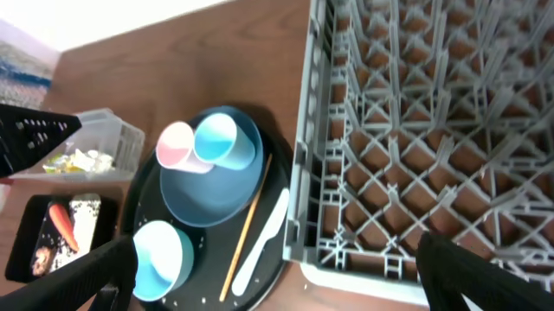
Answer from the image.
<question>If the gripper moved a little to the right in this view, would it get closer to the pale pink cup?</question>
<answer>no</answer>
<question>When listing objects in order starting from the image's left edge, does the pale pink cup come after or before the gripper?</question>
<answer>before</answer>
